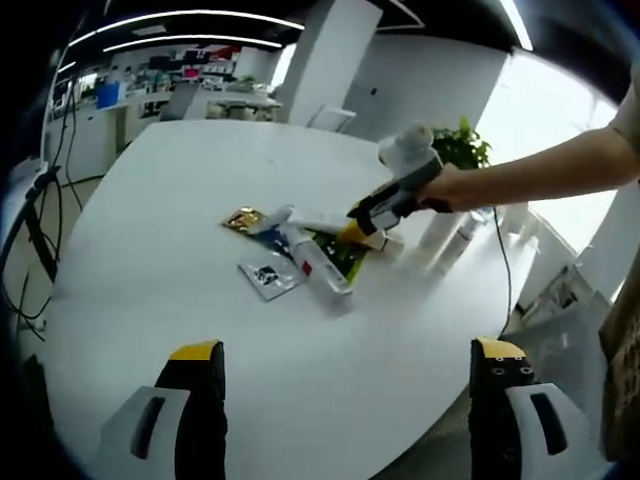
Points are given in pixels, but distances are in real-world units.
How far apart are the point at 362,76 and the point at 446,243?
3626 millimetres

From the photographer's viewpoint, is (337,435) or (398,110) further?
(398,110)

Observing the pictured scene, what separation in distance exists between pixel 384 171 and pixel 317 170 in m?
0.332

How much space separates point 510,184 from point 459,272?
0.758ft

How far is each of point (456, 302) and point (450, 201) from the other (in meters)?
0.170

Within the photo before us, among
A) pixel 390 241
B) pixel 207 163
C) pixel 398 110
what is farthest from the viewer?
pixel 398 110

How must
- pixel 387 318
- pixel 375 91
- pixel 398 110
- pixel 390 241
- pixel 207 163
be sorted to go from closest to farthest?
pixel 387 318 < pixel 390 241 < pixel 207 163 < pixel 398 110 < pixel 375 91

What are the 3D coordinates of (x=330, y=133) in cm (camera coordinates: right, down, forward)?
(4.6, -59.4, 114.1)

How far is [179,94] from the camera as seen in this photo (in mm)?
1315

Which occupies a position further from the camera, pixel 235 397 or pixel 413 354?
pixel 413 354

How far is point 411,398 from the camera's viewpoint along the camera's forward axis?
16.8 centimetres

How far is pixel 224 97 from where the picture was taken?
6.084 feet

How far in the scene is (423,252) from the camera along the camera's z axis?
382mm

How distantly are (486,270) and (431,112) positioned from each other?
8.540 ft

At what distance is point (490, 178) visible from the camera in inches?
8.36

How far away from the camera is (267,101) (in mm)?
2148

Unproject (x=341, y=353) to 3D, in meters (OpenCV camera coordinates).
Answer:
(0.020, 0.112, 0.200)

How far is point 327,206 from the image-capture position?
1.401ft

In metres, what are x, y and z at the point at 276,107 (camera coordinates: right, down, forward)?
(-0.501, -1.425, 2.081)

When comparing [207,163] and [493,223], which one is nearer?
[207,163]

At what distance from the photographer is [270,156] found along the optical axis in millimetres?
572

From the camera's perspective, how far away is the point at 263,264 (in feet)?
0.869

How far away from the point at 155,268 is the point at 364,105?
11.581 feet
